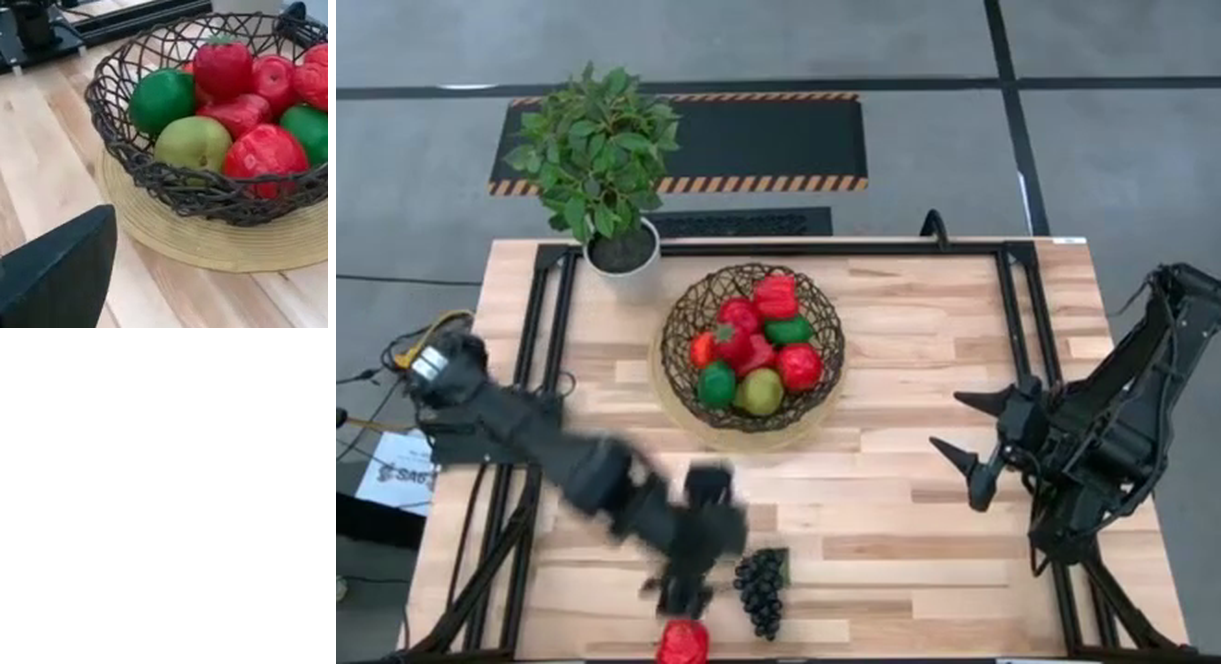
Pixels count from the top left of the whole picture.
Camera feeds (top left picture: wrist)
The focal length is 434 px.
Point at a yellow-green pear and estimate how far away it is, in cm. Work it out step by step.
Position in the image: (193, 145)
Edges: (159, 137), (229, 146)
Span in pixels = √((229 − 159)² + (146 − 137)²) = 71 px
Actual span ≈ 7.1 cm
Depth = focal length × actual span ÷ span in pixels = 434 × 7.1 ÷ 71 = 43.4 cm
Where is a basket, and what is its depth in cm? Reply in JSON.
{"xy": [236, 107], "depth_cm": 46.5}
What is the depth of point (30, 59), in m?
0.67
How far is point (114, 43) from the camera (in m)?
0.74
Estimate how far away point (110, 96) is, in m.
0.49
